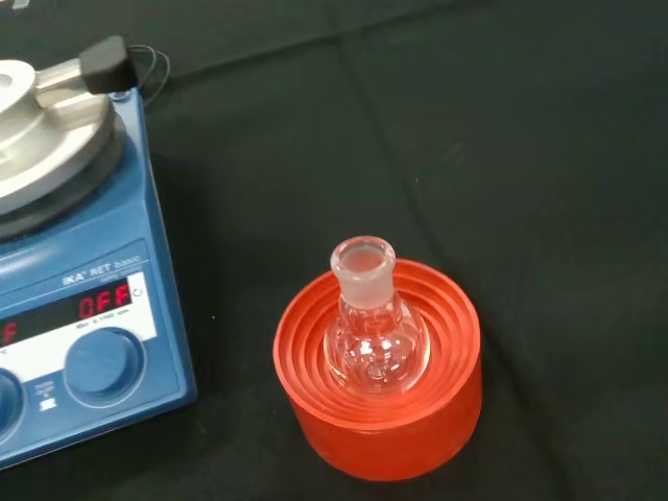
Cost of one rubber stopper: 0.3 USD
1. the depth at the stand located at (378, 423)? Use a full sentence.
The stand located at (378, 423) has a depth from the camera of 261 mm.
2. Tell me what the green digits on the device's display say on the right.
The digits are red; they say OFF.
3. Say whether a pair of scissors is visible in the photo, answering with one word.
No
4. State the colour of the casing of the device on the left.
The casing of the device is blue.
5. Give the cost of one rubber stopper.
One rubber stopper costs 0.3 USD.
